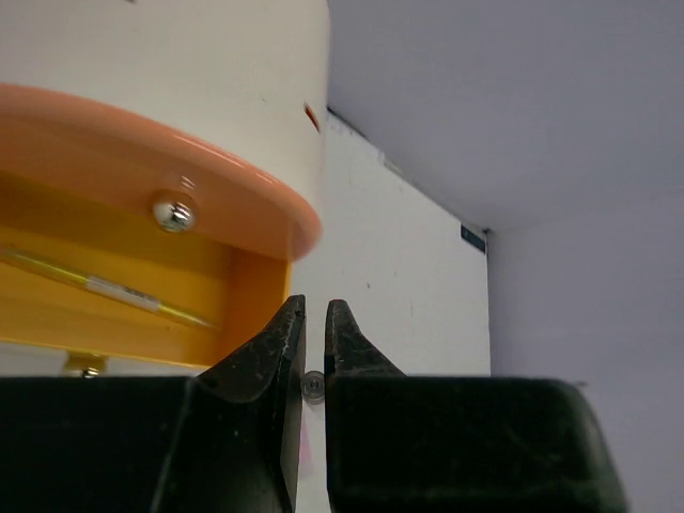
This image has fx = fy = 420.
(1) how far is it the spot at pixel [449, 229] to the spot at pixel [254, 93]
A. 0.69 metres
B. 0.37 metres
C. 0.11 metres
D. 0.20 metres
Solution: A
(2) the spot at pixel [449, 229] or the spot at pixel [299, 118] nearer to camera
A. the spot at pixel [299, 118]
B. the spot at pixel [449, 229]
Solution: A
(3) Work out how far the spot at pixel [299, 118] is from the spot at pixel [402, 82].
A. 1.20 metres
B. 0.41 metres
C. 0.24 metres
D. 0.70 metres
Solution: B
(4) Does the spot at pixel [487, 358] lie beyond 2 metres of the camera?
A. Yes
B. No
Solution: B
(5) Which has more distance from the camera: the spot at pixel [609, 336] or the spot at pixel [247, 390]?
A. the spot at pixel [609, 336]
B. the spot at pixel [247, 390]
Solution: A
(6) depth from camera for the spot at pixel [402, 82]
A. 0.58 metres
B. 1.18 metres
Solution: A
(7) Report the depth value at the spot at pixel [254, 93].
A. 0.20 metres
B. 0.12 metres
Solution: A
